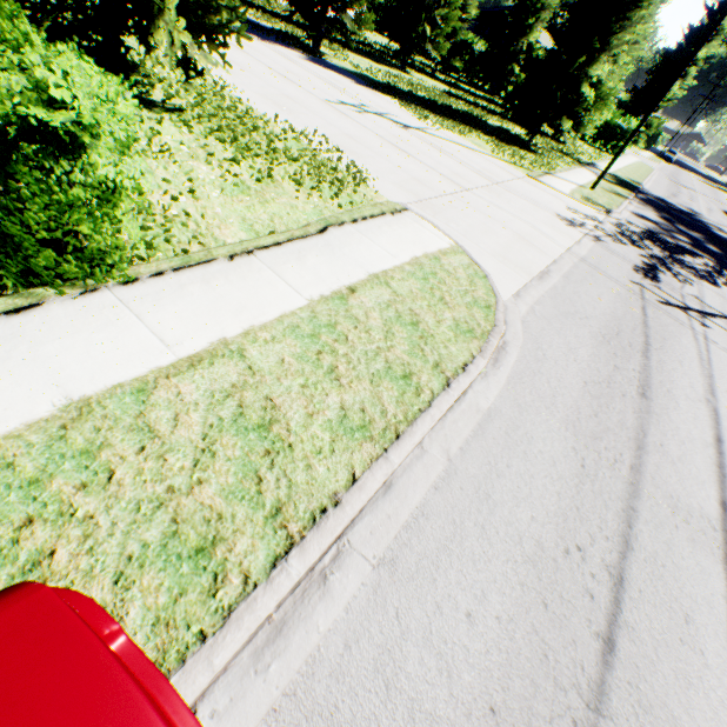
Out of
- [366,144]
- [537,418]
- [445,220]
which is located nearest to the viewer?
[537,418]

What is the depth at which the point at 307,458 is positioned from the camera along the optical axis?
3235 mm

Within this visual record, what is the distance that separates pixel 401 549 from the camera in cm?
310

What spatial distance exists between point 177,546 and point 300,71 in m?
17.1

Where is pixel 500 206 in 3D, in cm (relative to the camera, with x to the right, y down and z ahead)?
(391, -449, 1075)

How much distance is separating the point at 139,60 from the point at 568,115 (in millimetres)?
20492

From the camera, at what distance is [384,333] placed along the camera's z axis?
15.7ft

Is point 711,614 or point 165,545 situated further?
point 711,614

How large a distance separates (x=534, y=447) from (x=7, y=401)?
4986 mm

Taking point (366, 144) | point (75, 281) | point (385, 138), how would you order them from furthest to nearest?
1. point (385, 138)
2. point (366, 144)
3. point (75, 281)

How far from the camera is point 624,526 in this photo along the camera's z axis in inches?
161

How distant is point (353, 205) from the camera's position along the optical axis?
743 centimetres

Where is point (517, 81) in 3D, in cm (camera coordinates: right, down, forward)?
(1398, -2570, 3428)

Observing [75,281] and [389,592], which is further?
[75,281]

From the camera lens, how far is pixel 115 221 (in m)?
3.81

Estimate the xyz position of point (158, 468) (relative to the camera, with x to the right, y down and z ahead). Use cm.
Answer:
(-151, 77, 276)

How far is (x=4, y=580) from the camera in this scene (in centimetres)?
208

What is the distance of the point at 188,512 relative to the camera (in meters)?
2.63

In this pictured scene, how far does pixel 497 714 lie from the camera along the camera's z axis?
8.38 feet

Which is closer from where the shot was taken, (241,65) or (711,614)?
(711,614)

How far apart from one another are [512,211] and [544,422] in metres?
8.08

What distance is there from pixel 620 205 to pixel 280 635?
2137 cm

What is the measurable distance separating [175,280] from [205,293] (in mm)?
349
